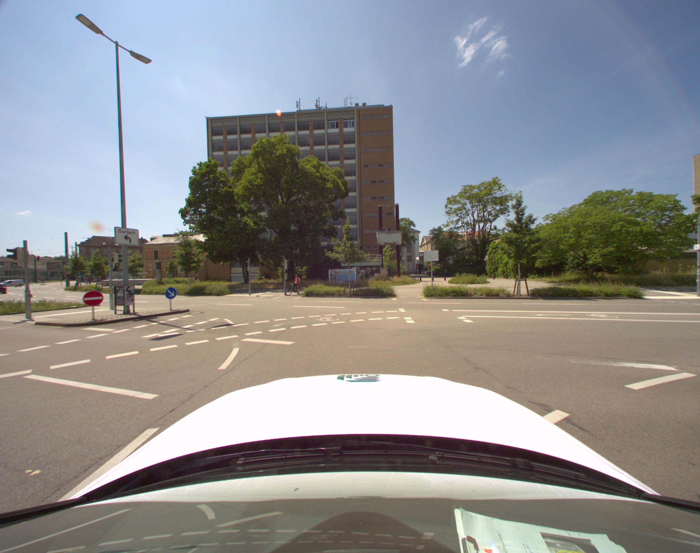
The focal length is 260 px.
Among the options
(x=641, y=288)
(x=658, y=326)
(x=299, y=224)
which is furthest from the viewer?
(x=299, y=224)

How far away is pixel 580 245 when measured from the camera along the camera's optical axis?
24.3 metres

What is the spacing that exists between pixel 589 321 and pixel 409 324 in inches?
229

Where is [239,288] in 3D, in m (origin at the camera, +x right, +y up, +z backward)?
(-14.61, -1.72, -33.05)

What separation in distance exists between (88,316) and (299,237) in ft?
76.4

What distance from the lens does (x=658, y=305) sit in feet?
40.0

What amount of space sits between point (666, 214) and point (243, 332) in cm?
2740

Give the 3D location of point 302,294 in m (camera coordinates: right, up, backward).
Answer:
(-4.49, -1.71, -22.52)

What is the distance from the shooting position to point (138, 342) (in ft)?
21.8

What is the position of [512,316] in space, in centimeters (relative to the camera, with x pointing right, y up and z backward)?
(586, -153, -974)

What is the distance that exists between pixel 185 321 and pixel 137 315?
110 inches

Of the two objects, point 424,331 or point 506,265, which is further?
point 506,265

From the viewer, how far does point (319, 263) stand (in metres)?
33.5

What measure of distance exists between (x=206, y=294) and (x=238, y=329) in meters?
21.0

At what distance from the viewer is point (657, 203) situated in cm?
1846

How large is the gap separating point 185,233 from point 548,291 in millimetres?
32921

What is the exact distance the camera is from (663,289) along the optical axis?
1847 centimetres

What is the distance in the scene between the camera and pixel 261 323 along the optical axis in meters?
9.21

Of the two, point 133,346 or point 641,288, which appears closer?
point 133,346

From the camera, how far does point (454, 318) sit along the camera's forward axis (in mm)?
9482

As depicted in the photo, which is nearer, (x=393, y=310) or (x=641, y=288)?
(x=393, y=310)

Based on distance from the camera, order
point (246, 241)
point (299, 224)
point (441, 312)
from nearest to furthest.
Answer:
point (441, 312)
point (246, 241)
point (299, 224)

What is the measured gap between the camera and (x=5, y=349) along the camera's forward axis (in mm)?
6241
